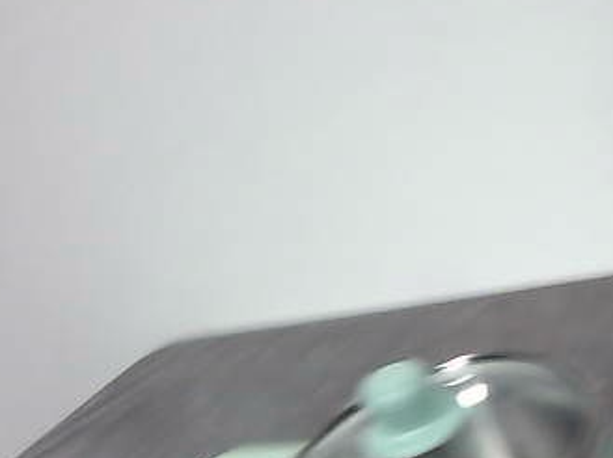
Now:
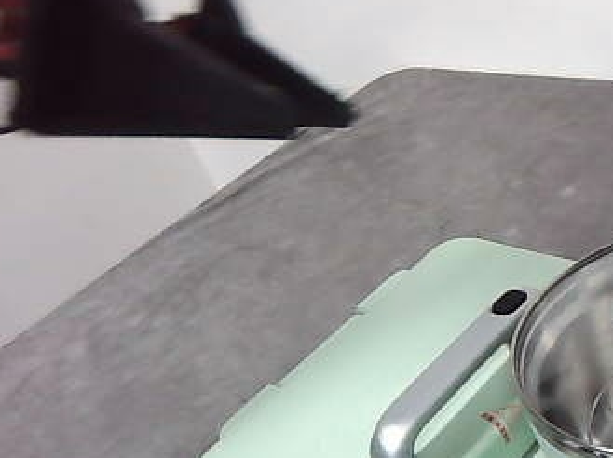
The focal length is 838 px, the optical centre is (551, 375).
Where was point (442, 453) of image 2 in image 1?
out of view
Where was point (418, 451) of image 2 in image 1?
out of view
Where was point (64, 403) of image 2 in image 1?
out of view
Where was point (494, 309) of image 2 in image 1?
out of view
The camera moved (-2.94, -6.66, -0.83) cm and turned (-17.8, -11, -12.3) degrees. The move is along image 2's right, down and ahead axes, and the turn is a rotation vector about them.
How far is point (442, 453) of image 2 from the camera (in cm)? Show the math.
In image 1: out of view, so can't triangulate
Estimated depth ≈ 43.5 cm
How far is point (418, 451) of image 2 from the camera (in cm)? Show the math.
In image 1: out of view, so can't triangulate
Estimated depth ≈ 42.7 cm
